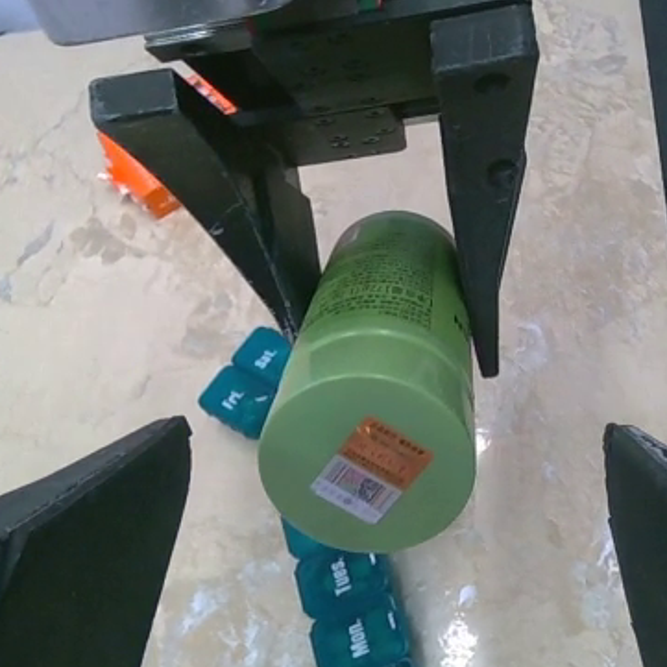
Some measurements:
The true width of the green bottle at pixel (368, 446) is 45 mm.
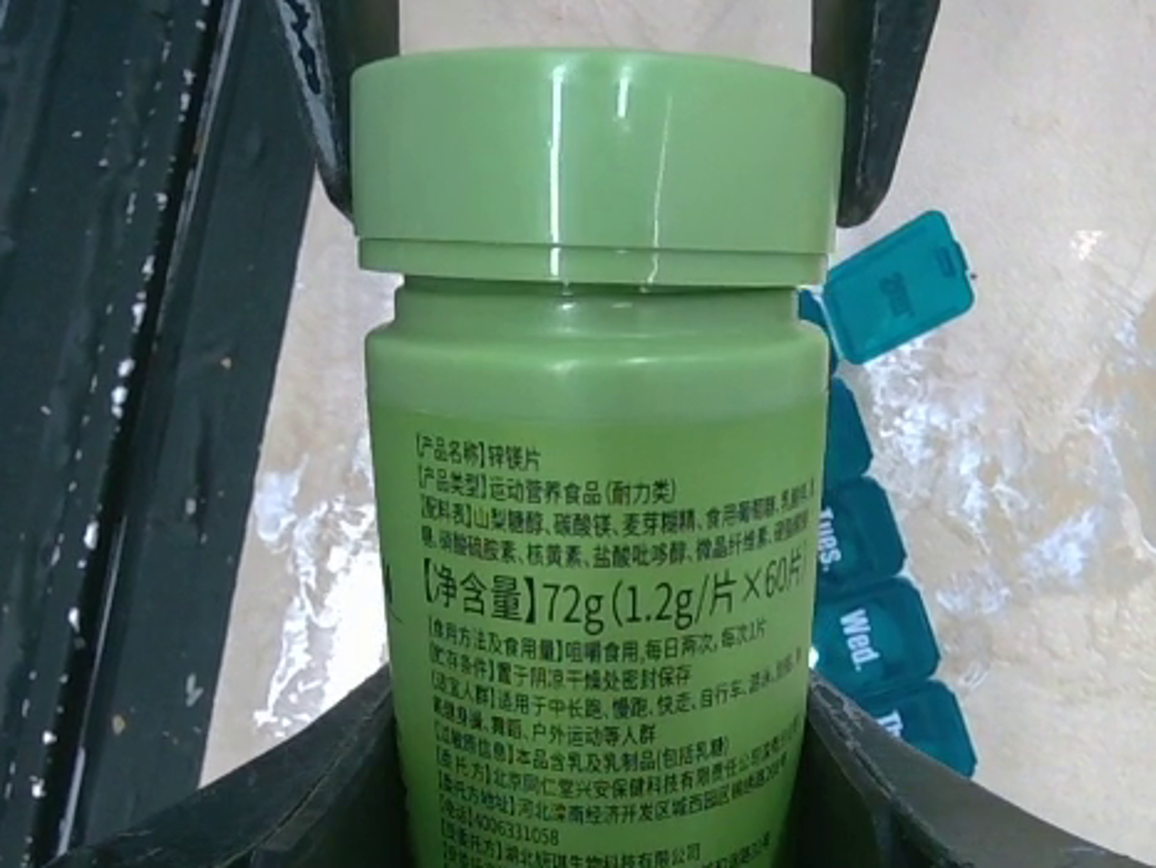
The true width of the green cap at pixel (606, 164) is 18 mm.
